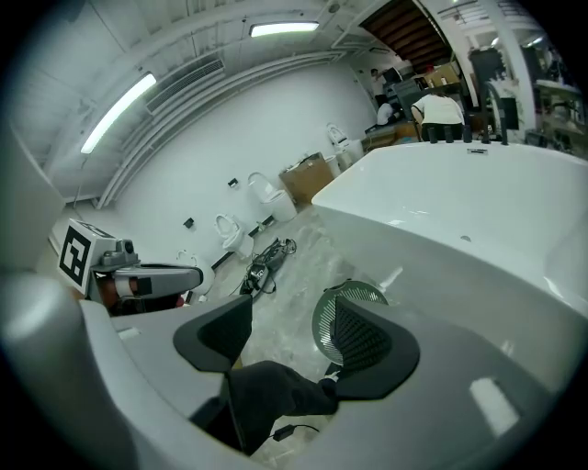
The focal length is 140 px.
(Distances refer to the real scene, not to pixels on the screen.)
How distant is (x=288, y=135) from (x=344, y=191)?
7.887 ft

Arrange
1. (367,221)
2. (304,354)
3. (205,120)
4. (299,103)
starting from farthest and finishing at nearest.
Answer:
1. (299,103)
2. (205,120)
3. (304,354)
4. (367,221)

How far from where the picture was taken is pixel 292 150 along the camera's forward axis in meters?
2.570

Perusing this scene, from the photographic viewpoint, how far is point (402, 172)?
1.860ft

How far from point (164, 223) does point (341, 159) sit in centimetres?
359.6

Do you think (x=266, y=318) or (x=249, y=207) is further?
(x=249, y=207)

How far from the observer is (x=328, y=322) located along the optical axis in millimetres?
563

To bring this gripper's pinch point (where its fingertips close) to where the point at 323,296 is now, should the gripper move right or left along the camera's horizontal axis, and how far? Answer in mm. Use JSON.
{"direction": "right", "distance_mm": 146}

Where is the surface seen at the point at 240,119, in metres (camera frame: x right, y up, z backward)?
(-0.991, 2.018, -2.071)

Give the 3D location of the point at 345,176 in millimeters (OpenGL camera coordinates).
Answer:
(336, 343, -843)

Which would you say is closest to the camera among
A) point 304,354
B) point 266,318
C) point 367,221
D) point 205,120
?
point 367,221

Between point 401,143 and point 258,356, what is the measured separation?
364.3 centimetres

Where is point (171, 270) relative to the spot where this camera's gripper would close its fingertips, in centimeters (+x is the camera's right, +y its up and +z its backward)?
(-13.7, 0.5, -2.2)

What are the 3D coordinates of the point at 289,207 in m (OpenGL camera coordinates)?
(-0.070, 0.360, -2.205)

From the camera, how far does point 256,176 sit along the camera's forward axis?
233.9 cm

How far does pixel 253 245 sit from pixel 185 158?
79.21 inches

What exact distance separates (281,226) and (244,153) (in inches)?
59.45

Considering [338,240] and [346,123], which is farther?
[346,123]

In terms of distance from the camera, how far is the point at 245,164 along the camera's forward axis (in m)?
2.355

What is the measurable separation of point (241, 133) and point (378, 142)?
9.409ft

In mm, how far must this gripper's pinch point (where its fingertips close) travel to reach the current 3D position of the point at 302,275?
1136

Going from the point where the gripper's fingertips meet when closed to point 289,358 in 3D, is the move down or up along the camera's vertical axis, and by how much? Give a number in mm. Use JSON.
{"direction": "down", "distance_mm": 748}

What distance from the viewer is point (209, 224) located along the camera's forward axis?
7.893 ft

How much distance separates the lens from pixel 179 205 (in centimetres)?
211.4

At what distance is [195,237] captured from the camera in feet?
7.752

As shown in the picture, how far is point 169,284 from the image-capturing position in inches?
4.70

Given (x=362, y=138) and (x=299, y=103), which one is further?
(x=362, y=138)
